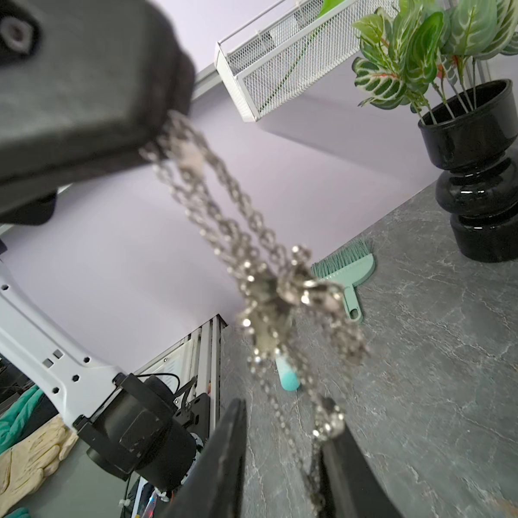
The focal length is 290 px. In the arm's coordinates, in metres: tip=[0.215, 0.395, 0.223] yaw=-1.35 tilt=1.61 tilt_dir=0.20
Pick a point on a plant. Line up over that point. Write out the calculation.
Plant: pixel (418, 45)
Spot straight below the gripper: below the image
Offset right in the image ≈ 0.190 m
Offset up in the image ≈ 0.274 m
Image right, in the arm's axes = (cos(yaw), sin(yaw)) = (cos(-1.35), sin(-1.35)) = (0.219, -0.976)
Image up, in the arm's axes = (-sin(yaw), cos(yaw)) = (0.976, 0.219)
Move = offset right × image right + offset up × image up = 0.190 × (0.219, -0.976) + 0.274 × (0.976, 0.219) = (0.309, -0.125) m
New position = tip + move = (0.215, 0.395) + (0.309, -0.125) = (0.524, 0.270) m
Length of the move = √(0.309² + (-0.125)²) = 0.333 m
Lined up before moving (within 0.02 m)? 0.333 ≥ 0.02, so no
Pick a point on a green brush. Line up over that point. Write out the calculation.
Green brush: pixel (346, 266)
Spot straight below the gripper: below the image
Offset right in the image ≈ 0.022 m
Offset up in the image ≈ 0.395 m
Image right, in the arm's axes = (cos(yaw), sin(yaw)) = (cos(-1.35), sin(-1.35)) = (0.219, -0.976)
Image up, in the arm's axes = (-sin(yaw), cos(yaw)) = (0.976, 0.219)
Move = offset right × image right + offset up × image up = 0.022 × (0.219, -0.976) + 0.395 × (0.976, 0.219) = (0.390, 0.065) m
New position = tip + move = (0.215, 0.395) + (0.390, 0.065) = (0.605, 0.460) m
Length of the move = √(0.390² + 0.065²) = 0.395 m
Lined up before moving (within 0.02 m)? 0.395 ≥ 0.02, so no
